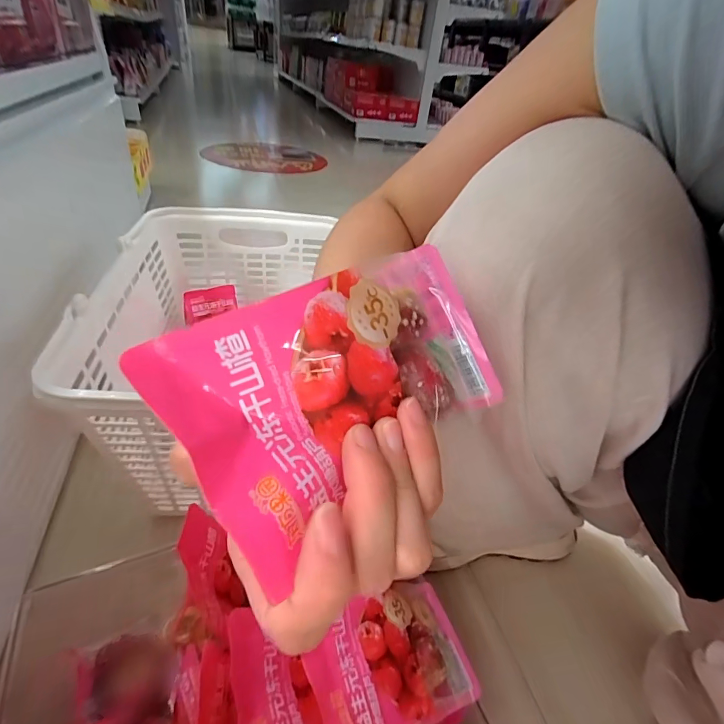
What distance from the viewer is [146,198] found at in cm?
106.8

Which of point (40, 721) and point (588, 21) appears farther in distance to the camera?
point (40, 721)

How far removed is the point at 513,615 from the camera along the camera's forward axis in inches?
17.18

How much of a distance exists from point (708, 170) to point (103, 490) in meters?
0.607

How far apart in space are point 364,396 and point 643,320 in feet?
0.431

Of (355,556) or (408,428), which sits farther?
(408,428)

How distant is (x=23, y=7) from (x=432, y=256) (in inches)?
26.98

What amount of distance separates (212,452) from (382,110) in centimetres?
239.1

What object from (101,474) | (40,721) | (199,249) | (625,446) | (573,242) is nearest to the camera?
(573,242)

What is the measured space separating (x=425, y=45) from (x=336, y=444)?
7.882 feet

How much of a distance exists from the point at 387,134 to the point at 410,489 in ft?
7.782

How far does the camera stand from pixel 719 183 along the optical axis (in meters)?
0.183

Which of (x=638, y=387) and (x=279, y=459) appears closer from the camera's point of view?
(x=279, y=459)

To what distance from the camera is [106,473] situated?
49.5 cm

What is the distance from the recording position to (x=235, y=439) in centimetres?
12.1

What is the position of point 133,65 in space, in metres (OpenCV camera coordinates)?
(-1.138, -1.475, 2.032)

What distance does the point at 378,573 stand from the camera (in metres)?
0.124

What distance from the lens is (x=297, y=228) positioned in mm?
662

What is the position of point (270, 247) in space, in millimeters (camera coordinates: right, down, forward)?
(-151, -188, 671)

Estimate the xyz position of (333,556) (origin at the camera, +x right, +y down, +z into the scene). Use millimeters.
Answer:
(-8, 54, 113)

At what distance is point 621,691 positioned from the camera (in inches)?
15.41

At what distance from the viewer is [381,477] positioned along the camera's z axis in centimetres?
13.4

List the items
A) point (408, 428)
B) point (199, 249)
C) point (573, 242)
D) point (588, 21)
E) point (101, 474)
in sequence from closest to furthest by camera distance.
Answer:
point (408, 428)
point (573, 242)
point (588, 21)
point (101, 474)
point (199, 249)
